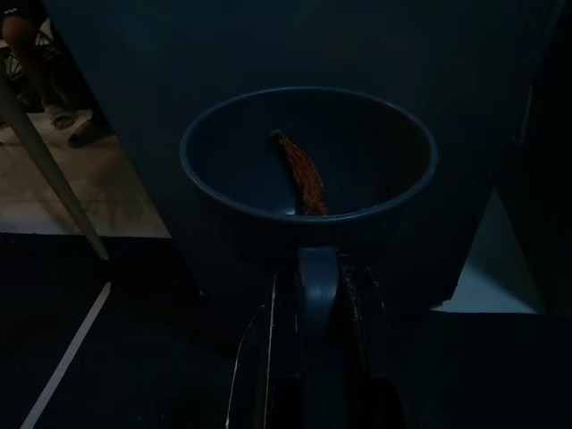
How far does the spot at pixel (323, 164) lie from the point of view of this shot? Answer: I'd say 194 mm.
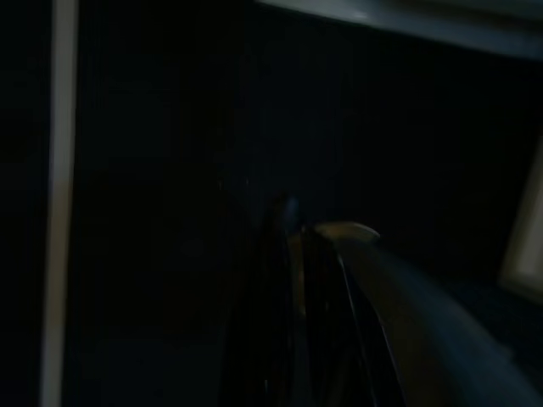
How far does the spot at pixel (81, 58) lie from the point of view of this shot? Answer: I'd say 501 mm.
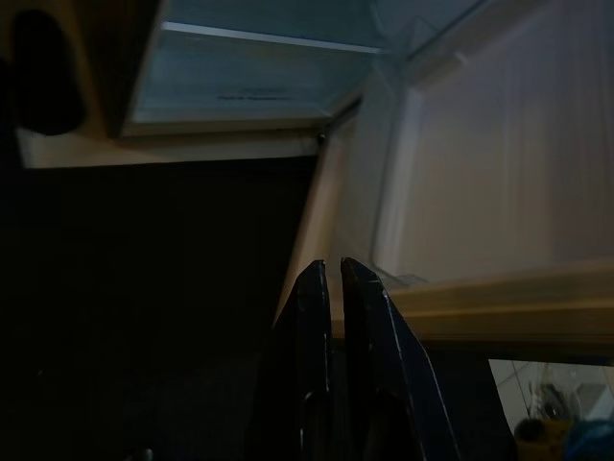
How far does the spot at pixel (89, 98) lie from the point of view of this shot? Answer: I'd say 677 mm.
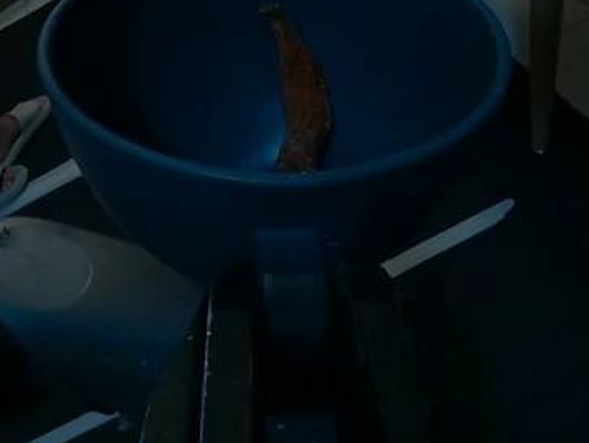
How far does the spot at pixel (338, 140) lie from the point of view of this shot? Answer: I'd say 192 mm.
